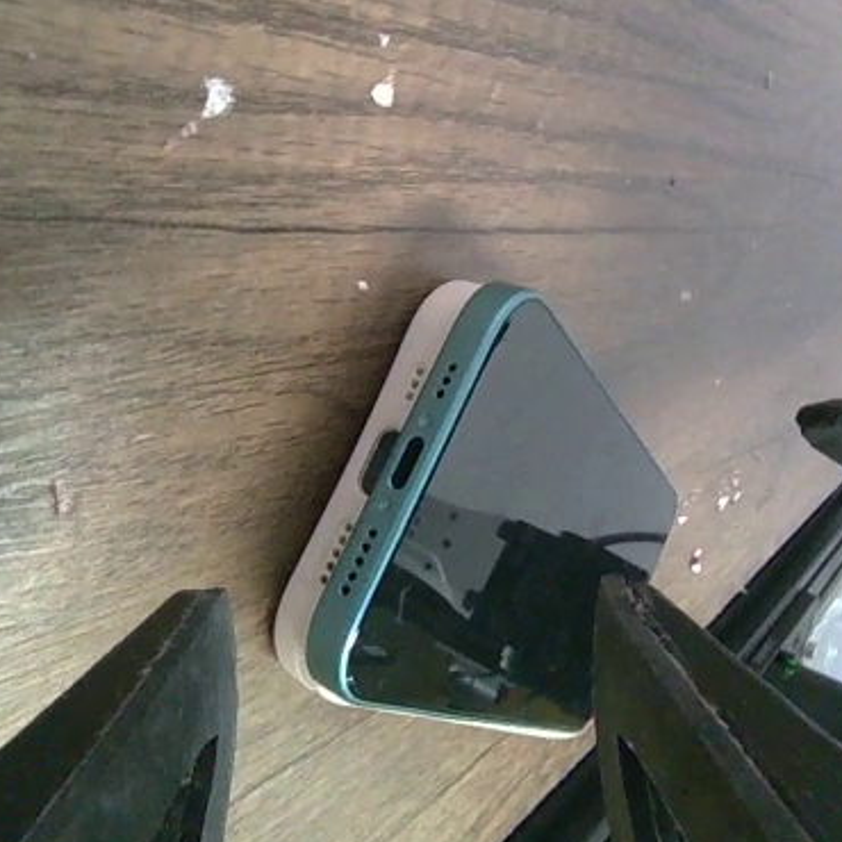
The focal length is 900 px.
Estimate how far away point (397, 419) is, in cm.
14.4
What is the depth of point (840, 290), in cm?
44.7
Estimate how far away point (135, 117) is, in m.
0.104
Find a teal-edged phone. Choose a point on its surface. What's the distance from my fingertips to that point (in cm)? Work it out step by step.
Where the fingertips would meet: at (415, 640), depth ≈ 9.5 cm
Teal-edged phone: at (515, 490), depth ≈ 16.3 cm
Ahead = object depth - fingertip depth = 16.3 - 9.5 = 6.8 cm
Right of the fingertips ≈ 1.9 cm
Down from the fingertips ≈ -0.3 cm
Straight-line distance = √(ahead² + right² + down²) = √(6.8² + 1.9² + (-0.3)²) = 7.1 cm
